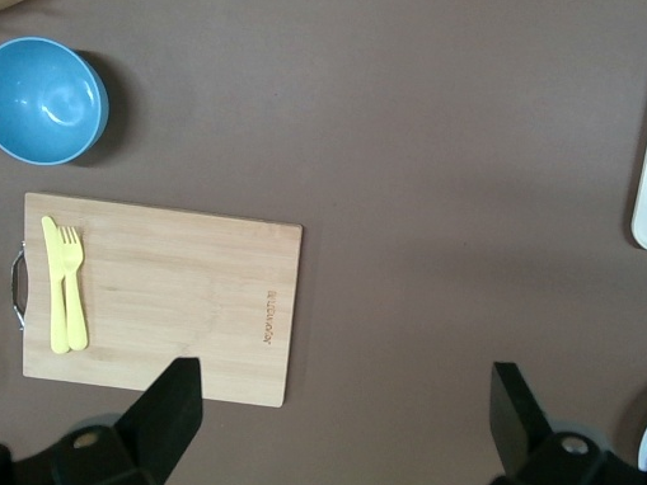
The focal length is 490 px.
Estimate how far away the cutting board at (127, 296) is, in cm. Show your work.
Actual size ≈ 32.4 cm
Opposite edges: (28, 284), (291, 316)
Size in the image = sqrt((291 - 28)^2 + (316 - 284)^2) = 265 px
Distance = focal length * actual size / size in the image = 490 * 32.4 / 265 = 59.9 cm
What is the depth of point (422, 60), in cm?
57.6
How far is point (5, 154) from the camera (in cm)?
58.4
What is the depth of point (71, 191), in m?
0.591
